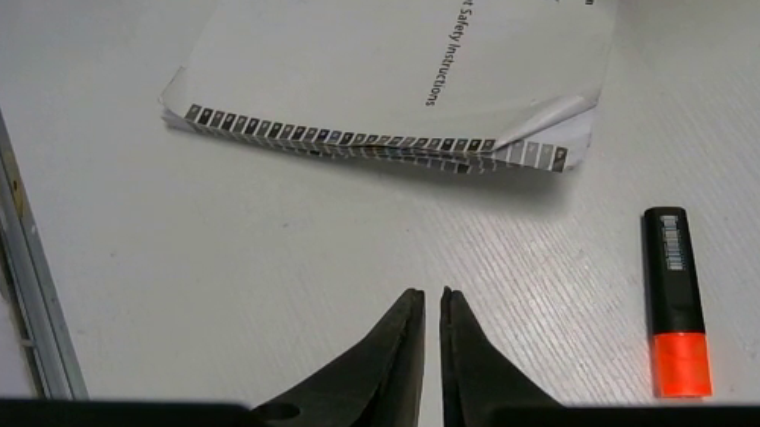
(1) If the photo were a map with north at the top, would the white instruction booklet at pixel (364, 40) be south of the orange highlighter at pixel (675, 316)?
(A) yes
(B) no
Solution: B
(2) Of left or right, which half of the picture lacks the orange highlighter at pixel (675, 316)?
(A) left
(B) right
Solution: A
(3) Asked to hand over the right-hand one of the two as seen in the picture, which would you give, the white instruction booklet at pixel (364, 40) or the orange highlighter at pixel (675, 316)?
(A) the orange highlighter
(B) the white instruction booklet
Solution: A
